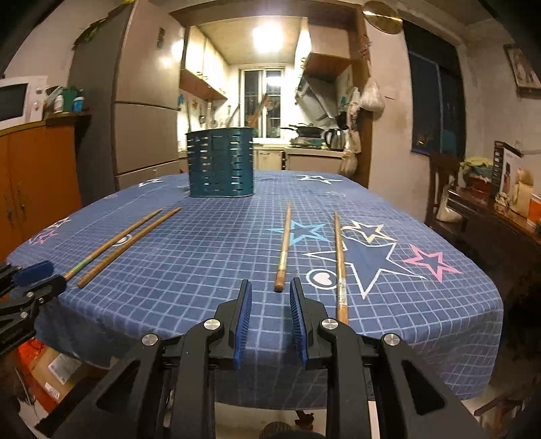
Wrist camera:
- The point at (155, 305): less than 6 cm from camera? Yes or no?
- no
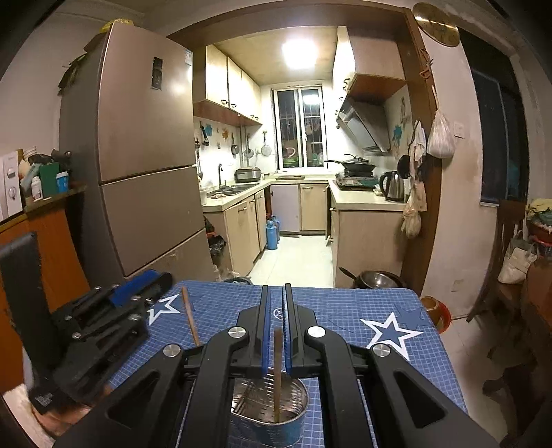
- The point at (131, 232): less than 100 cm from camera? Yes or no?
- yes
